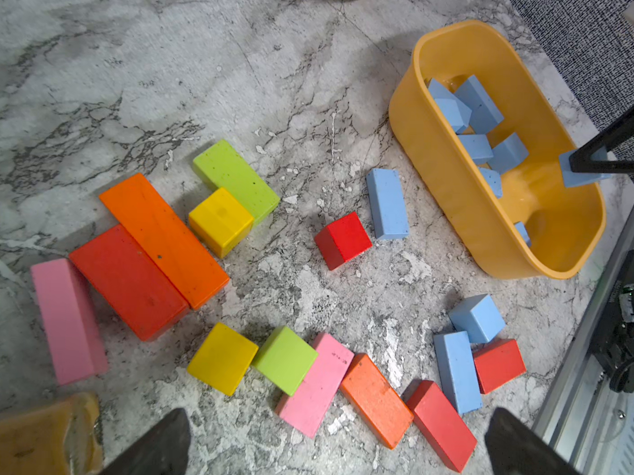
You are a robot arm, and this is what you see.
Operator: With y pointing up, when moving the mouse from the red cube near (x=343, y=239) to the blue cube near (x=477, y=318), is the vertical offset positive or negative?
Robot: Negative
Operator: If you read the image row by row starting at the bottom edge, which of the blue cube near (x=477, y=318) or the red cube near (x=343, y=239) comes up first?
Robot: The blue cube
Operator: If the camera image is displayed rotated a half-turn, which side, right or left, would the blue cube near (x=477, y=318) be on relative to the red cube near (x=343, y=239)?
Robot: Left
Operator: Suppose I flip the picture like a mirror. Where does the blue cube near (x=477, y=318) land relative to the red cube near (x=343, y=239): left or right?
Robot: Left
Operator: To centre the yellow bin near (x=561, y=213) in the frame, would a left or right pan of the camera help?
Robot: Right
